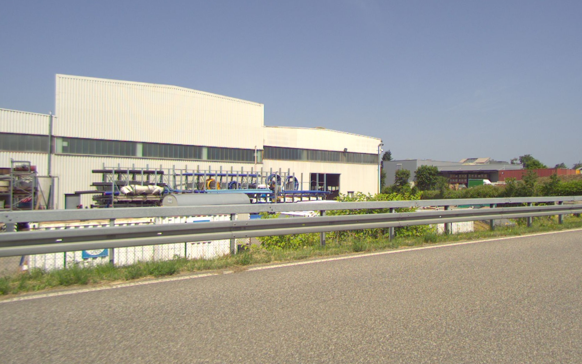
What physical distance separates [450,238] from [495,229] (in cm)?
214

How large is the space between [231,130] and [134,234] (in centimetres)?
3553

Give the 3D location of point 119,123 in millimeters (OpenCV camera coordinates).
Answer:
(-16008, -5245, 34140)

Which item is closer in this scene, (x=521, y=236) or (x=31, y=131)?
(x=521, y=236)

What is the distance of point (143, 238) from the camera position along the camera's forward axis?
563cm

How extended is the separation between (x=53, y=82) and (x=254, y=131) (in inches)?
767

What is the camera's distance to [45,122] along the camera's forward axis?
31043 mm

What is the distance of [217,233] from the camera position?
6.14m

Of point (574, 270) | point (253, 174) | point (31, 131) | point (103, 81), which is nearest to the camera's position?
point (574, 270)

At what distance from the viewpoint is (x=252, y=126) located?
4186cm

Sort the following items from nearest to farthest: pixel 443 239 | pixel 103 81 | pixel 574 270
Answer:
pixel 574 270 < pixel 443 239 < pixel 103 81

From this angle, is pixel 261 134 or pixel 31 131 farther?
pixel 261 134

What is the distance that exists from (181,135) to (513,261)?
3505 centimetres

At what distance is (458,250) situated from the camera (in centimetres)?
711

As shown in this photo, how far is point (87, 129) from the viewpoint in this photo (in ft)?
108

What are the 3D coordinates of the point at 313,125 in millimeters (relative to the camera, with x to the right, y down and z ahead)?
(2866, -6945, 46565)

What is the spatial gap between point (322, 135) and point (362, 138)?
735 centimetres

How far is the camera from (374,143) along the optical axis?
52.8m

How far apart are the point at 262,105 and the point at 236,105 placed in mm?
3324

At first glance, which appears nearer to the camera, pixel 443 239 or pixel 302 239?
pixel 443 239

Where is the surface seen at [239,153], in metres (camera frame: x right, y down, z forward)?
(-5.76, -3.12, 41.10)

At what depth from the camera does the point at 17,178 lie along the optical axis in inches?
982

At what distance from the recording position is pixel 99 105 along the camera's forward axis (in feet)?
109
